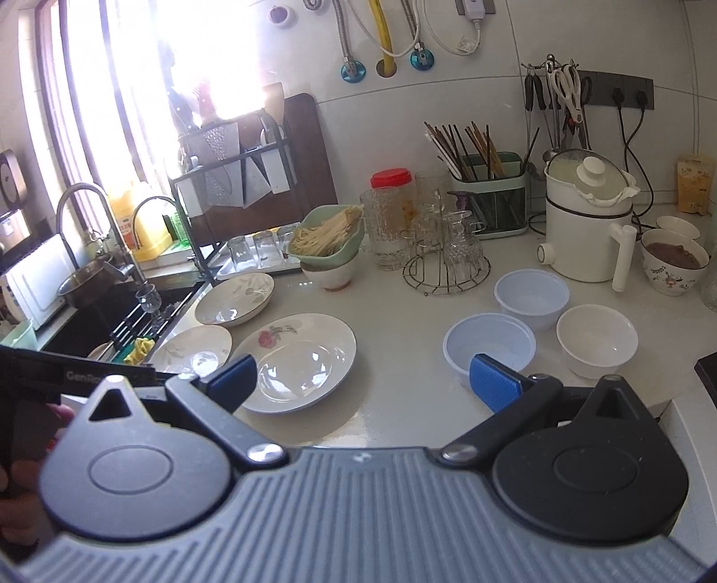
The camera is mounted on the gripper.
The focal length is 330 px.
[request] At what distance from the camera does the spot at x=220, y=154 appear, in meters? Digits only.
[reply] 0.574
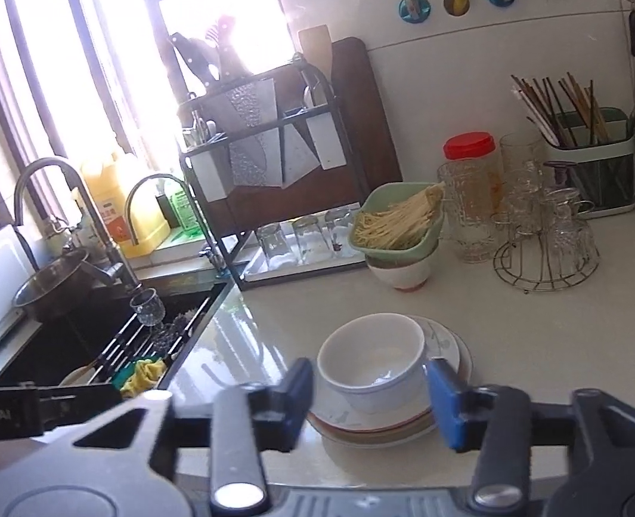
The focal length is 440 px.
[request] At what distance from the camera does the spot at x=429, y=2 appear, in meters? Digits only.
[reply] 0.601
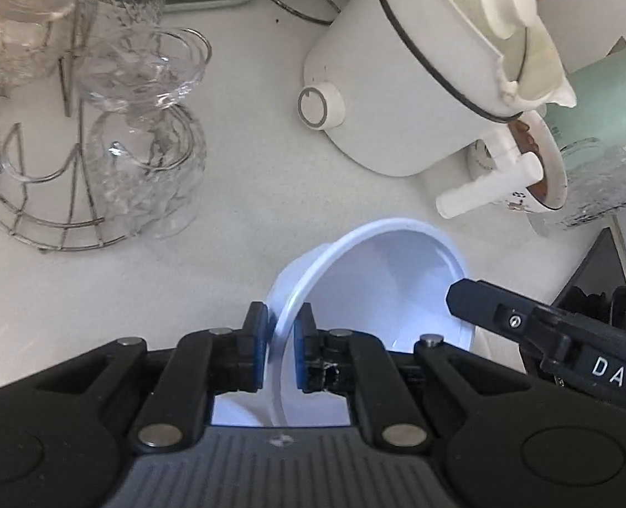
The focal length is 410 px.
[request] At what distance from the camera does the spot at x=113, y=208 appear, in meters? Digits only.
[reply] 0.222
